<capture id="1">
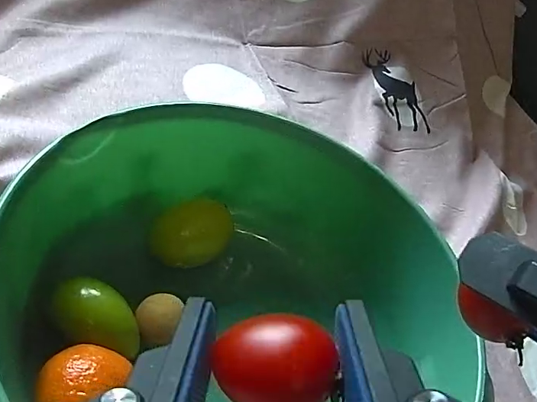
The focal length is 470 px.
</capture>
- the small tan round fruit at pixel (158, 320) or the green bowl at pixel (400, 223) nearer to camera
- Of the green bowl at pixel (400, 223) and the small tan round fruit at pixel (158, 320), the one nearer the lens is the small tan round fruit.
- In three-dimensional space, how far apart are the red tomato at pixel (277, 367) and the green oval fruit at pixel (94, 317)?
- Going straight from the red tomato at pixel (277, 367) to the green oval fruit at pixel (94, 317) covers 11.2 cm.
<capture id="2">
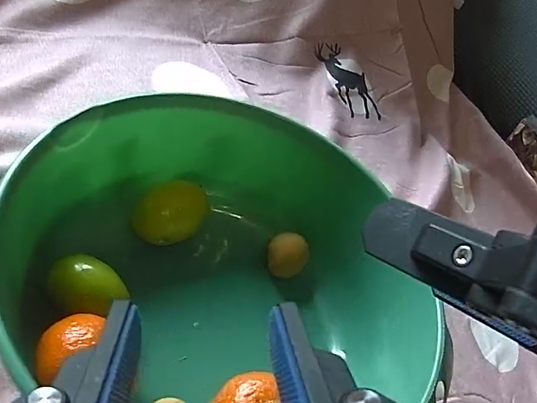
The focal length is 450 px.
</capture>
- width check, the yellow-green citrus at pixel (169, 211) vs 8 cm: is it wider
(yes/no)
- no
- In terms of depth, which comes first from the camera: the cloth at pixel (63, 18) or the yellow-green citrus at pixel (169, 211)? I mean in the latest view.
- Of the cloth at pixel (63, 18) and the yellow-green citrus at pixel (169, 211), the shallower in depth is the yellow-green citrus.
